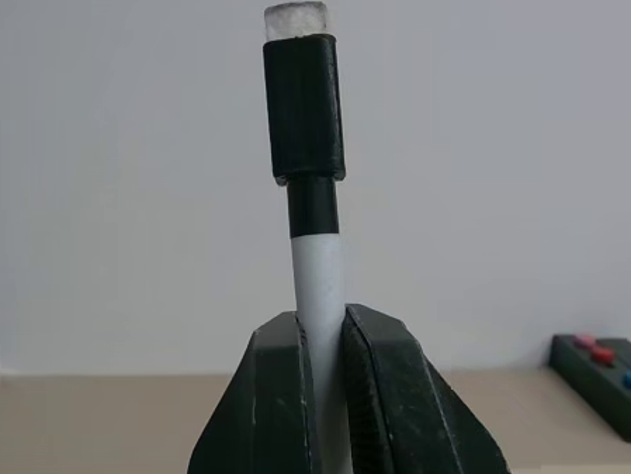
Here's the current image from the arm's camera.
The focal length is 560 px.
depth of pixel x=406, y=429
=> ~0.063 m.
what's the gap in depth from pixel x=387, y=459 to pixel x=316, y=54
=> ~0.042 m.
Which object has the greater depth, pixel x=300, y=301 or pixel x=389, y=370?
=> Pixel x=300, y=301.
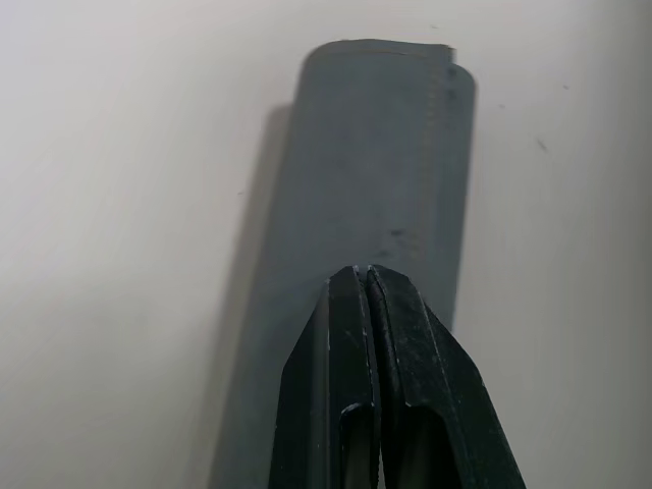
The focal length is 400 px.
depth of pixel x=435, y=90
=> ~0.114 m.
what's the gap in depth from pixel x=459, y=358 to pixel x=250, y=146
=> ~0.083 m.
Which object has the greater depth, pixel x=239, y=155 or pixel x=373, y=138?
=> Pixel x=239, y=155.
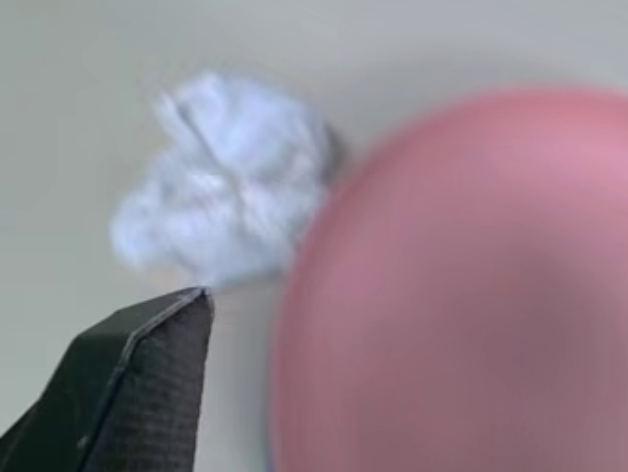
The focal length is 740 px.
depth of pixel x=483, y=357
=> ~0.207 m.
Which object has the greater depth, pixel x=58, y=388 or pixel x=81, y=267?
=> Pixel x=81, y=267.
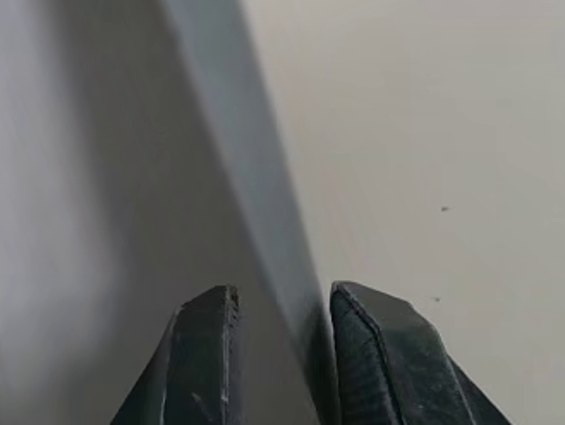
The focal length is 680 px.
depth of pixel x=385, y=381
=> ~0.073 m.
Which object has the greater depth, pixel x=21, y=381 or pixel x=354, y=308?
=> Pixel x=21, y=381.
